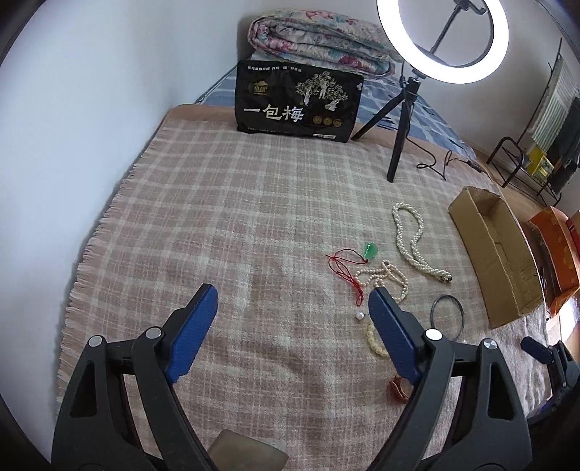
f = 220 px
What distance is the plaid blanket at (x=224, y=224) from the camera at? The camera is 270 mm from the plaid blanket at (x=224, y=224).
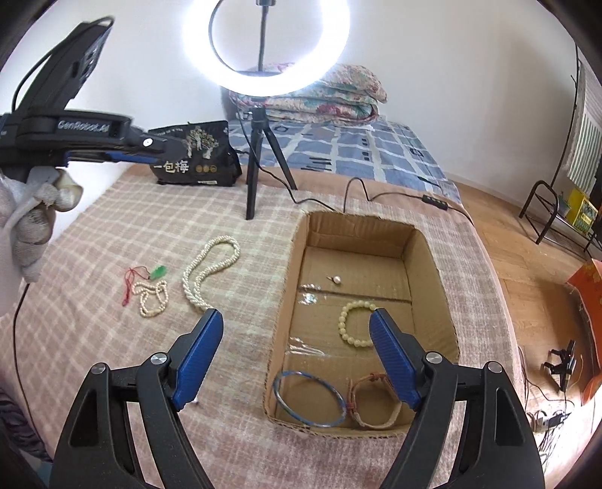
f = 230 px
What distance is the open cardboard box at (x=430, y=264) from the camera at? The camera is 251 mm from the open cardboard box at (x=430, y=264).
